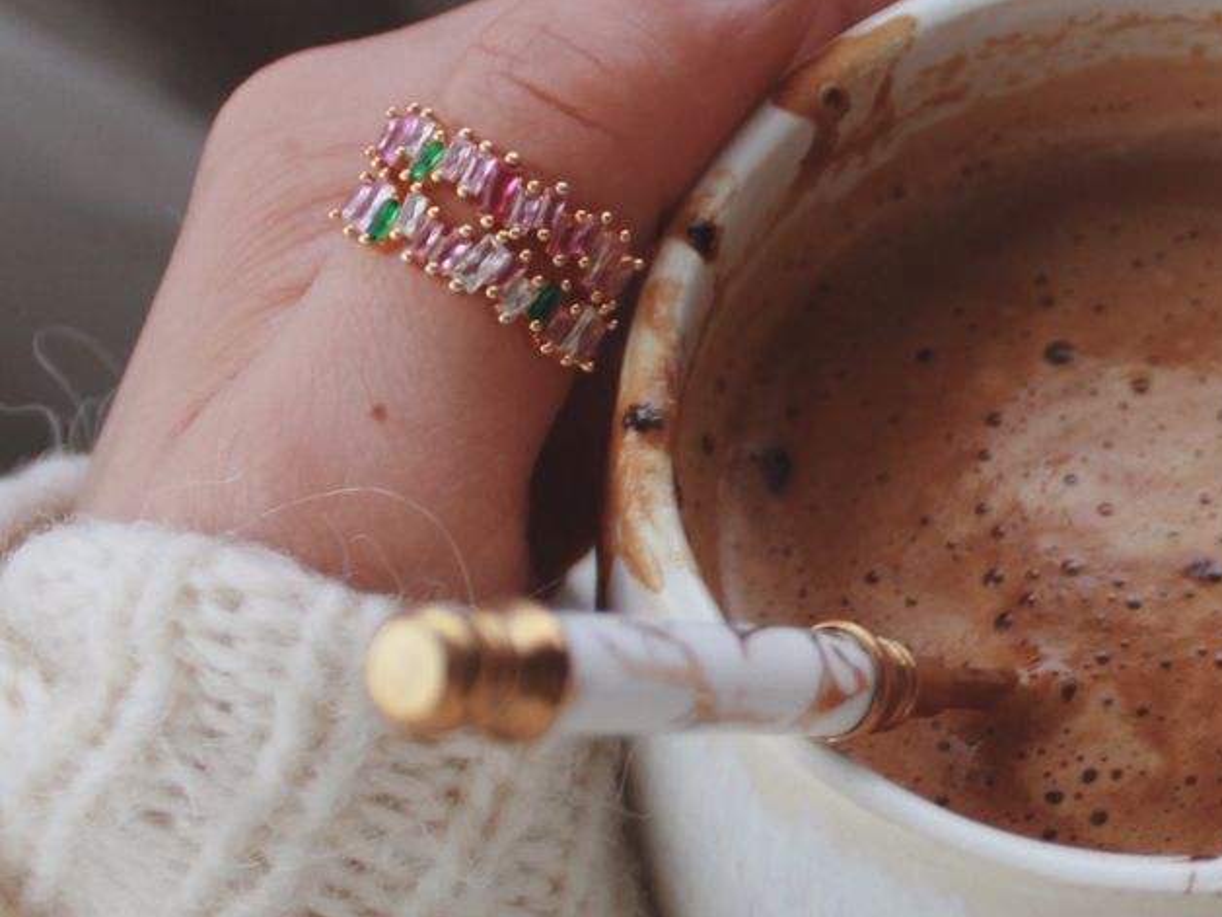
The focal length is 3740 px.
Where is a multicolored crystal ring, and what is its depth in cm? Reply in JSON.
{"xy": [493, 232], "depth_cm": 31.6}
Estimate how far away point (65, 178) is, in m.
0.402
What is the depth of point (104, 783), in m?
0.300
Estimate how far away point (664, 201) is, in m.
0.327
